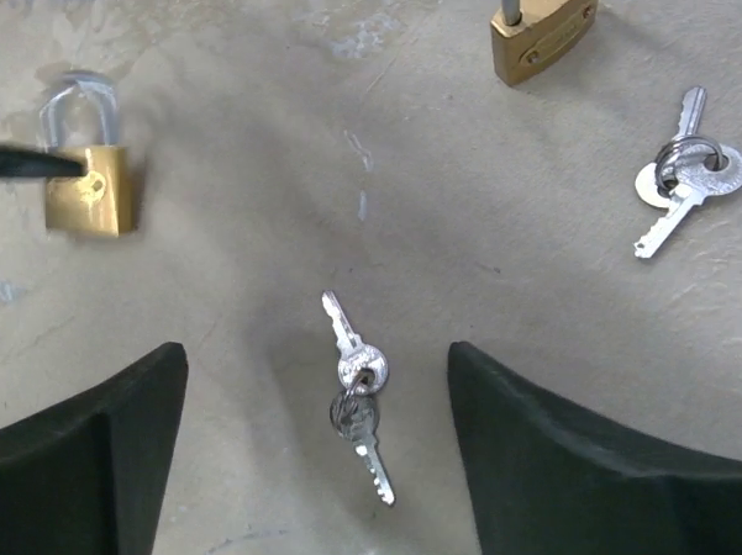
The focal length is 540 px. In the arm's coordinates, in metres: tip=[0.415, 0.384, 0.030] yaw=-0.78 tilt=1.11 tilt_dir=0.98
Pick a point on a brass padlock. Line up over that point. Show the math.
Brass padlock: at (540, 24)
Where the gripper would land: (338, 357)
Gap right in the picture ~ 0.064 m
Gap up in the picture ~ 0.080 m
Picture right, in the arm's axes = (cos(yaw), sin(yaw)) = (cos(-0.78), sin(-0.78)) = (0.711, -0.703)
Picture up, in the arm's axes = (-sin(yaw), cos(yaw)) = (0.703, 0.711)
Move = gap right * picture right + gap up * picture up = 0.064 * (0.711, -0.703) + 0.080 * (0.703, 0.711) = (0.102, 0.012) m
Goal = tip + move = (0.415, 0.384) + (0.102, 0.012) = (0.517, 0.396) m
Distance to move = sqrt(0.102**2 + 0.012**2) = 0.103 m
Lined up already (within 0.02 m)? 0.103 >= 0.02, so no
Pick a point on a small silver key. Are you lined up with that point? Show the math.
Small silver key: at (703, 184)
Where the gripper would land: (338, 357)
Gap right in the picture ~ 0.100 m
Gap up in the picture ~ 0.040 m
Picture right, in the arm's axes = (cos(yaw), sin(yaw)) = (cos(-0.78), sin(-0.78)) = (0.711, -0.703)
Picture up, in the arm's axes = (-sin(yaw), cos(yaw)) = (0.703, 0.711)
Move = gap right * picture right + gap up * picture up = 0.100 * (0.711, -0.703) + 0.040 * (0.703, 0.711) = (0.099, -0.042) m
Goal = tip + move = (0.415, 0.384) + (0.099, -0.042) = (0.514, 0.342) m
Distance to move = sqrt(0.099**2 + (-0.042)**2) = 0.108 m
Lined up (within 0.02 m)? 0.108 >= 0.02, so no
